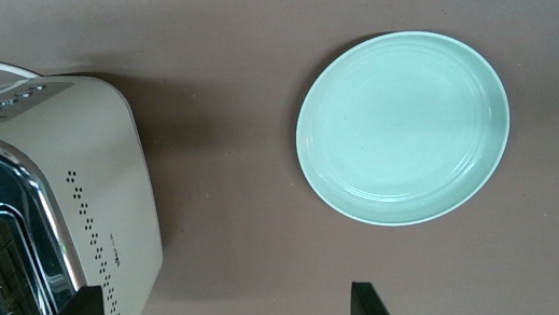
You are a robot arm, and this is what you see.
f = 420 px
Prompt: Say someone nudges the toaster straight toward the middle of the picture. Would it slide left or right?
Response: right

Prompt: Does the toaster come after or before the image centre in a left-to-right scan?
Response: before

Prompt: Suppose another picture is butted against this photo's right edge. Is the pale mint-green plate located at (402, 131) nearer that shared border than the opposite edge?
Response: yes

